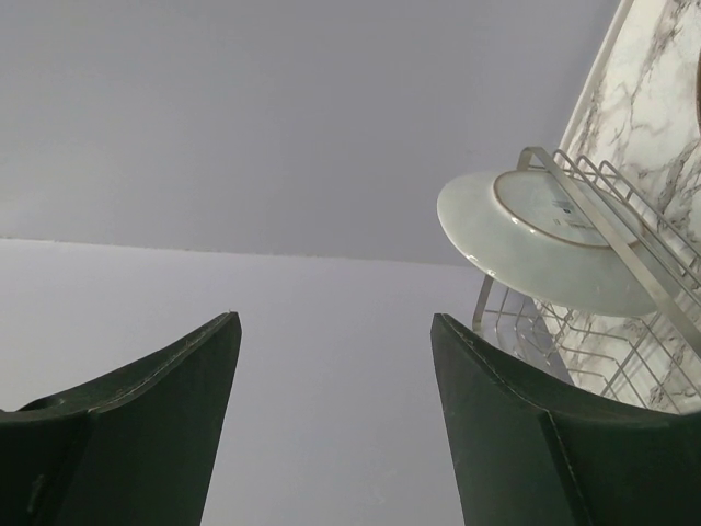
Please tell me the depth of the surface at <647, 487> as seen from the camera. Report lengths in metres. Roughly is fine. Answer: About 0.05 meters.
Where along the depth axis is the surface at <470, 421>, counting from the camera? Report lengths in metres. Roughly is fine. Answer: About 0.10 meters.
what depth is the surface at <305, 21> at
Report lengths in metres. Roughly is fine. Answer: About 0.52 meters.
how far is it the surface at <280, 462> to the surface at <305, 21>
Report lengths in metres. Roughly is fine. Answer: About 0.52 meters.
